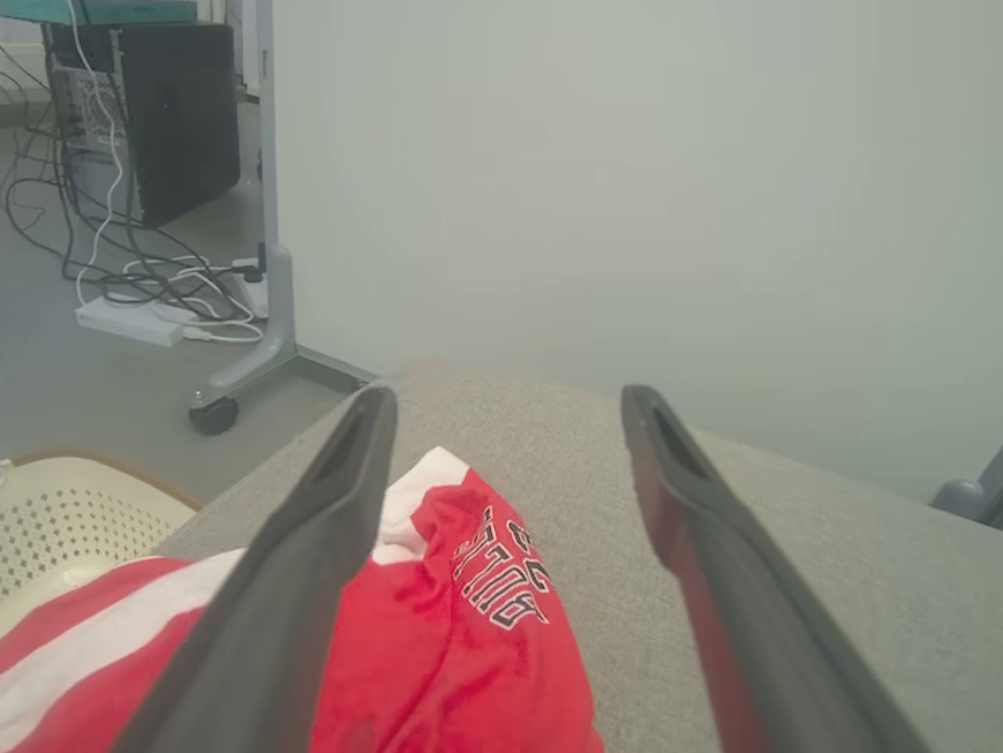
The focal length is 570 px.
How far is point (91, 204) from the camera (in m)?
1.403
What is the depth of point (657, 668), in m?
0.224
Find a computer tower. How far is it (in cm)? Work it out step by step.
Pixel: (164, 76)
Endpoints: (138, 24), (145, 225)
Size in pixels = sqrt((145 - 138)**2 + (225 - 24)**2) = 201 px
Actual size ~ 46.1 cm
Depth = focal length * actual size / size in pixels = 570 * 46.1 / 201 = 130.7 cm
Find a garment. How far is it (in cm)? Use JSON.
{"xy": [455, 676], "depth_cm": 16.9}
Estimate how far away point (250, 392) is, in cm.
95.2
